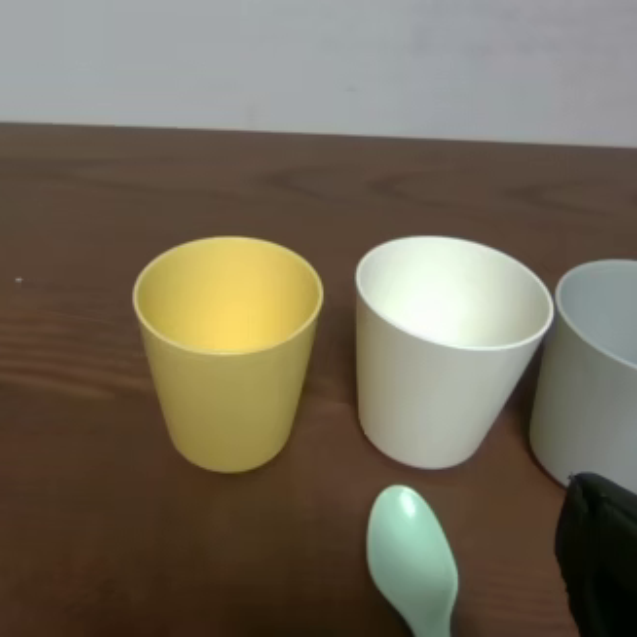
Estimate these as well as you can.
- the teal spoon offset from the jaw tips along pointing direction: 99 millimetres
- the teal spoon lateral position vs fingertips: 64 millimetres right
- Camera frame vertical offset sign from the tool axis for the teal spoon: down
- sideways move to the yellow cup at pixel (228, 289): 7 millimetres left
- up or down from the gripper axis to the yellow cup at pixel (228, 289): down
